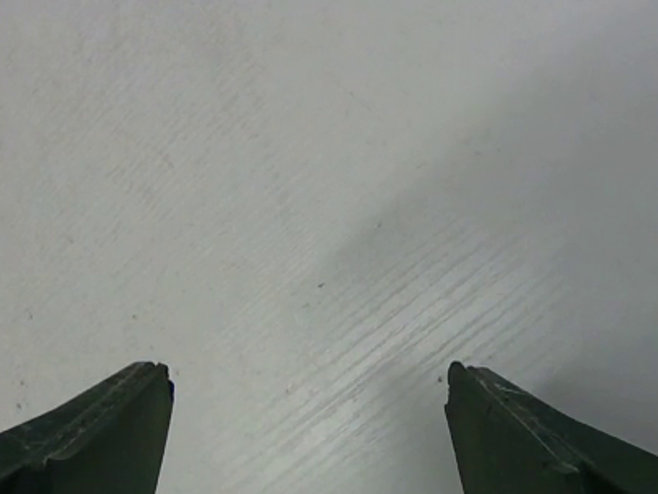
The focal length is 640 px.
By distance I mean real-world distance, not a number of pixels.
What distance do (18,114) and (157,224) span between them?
0.337ft

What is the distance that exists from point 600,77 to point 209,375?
16.6 cm

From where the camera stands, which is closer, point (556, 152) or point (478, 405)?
point (478, 405)

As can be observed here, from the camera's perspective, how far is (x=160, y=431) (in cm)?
14.3

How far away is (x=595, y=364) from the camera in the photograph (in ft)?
0.616

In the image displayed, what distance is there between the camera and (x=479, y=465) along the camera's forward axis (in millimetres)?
124

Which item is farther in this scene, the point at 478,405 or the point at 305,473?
the point at 305,473

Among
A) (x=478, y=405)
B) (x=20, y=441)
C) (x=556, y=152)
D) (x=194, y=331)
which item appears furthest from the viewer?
(x=194, y=331)

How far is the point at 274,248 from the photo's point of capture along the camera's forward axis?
9.23 inches

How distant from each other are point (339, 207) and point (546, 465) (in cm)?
14.8

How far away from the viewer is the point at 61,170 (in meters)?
0.282

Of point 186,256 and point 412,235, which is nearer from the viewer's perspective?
point 412,235

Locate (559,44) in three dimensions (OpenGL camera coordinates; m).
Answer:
(0.073, 0.064, -0.208)

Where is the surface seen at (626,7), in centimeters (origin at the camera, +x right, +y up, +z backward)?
(9.2, 7.4, -20.2)

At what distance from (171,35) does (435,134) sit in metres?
0.125

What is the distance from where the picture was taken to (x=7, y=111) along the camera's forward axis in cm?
30.2

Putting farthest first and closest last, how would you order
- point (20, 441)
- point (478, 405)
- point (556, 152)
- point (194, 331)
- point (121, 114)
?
point (121, 114) → point (194, 331) → point (556, 152) → point (478, 405) → point (20, 441)

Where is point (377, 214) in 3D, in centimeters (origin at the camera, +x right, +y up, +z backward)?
(1.6, 1.1, -22.1)

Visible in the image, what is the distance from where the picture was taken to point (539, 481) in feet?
0.299

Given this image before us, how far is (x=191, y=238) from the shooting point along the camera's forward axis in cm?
24.9

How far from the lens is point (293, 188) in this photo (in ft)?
0.772

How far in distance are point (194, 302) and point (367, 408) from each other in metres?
0.079
